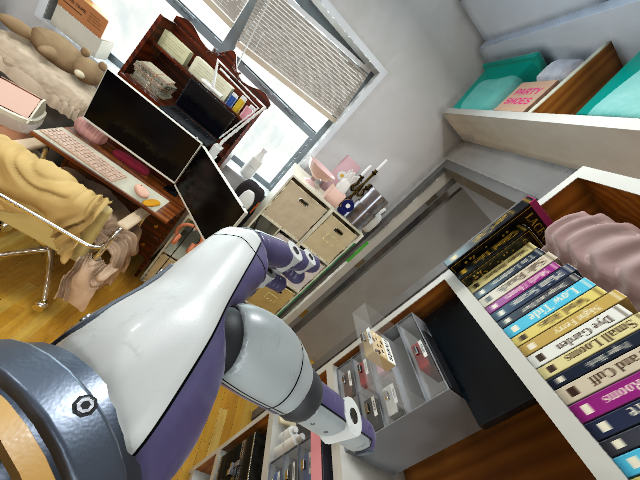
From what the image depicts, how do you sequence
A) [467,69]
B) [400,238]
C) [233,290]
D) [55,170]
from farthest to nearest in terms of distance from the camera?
1. [400,238]
2. [467,69]
3. [55,170]
4. [233,290]

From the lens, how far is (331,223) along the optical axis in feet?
6.151

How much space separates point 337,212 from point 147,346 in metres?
1.788

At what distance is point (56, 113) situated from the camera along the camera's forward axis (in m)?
1.599

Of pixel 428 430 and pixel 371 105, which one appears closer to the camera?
pixel 428 430

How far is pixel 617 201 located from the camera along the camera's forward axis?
726mm

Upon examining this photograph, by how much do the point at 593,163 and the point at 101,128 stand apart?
2.224m

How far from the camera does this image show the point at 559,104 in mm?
1166

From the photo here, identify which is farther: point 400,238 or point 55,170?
point 400,238

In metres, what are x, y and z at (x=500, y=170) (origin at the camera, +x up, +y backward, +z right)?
(0.383, -1.509, 0.995)

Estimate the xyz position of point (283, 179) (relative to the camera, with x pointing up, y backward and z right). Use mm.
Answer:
(425, -1923, -256)

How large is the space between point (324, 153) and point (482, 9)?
3.952 ft

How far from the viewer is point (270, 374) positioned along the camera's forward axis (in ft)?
0.311

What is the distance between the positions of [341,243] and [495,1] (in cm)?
157.5

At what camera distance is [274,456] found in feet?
3.464

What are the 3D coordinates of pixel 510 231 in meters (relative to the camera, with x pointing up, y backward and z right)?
(0.025, -0.802, 0.558)

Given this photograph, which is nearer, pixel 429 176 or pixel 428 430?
pixel 428 430

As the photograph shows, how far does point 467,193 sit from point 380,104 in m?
1.000

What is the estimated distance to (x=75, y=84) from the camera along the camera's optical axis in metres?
1.551

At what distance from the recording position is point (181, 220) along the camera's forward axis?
200.1cm

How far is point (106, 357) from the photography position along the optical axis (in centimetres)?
6.2

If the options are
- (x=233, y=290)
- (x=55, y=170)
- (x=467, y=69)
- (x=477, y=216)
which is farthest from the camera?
(x=477, y=216)

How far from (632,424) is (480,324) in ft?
0.991
